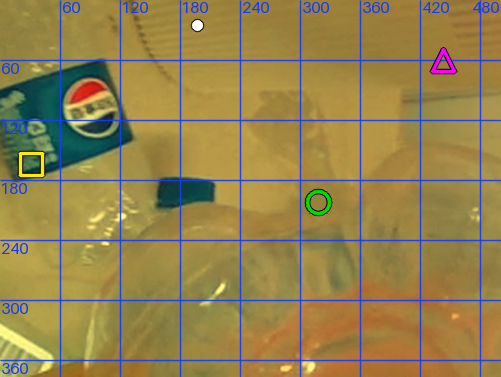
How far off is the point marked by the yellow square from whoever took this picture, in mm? 343 mm
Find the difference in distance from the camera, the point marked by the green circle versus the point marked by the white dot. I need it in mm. 181 mm
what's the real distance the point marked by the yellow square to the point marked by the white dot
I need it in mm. 126 mm
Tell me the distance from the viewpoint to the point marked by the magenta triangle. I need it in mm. 342 mm
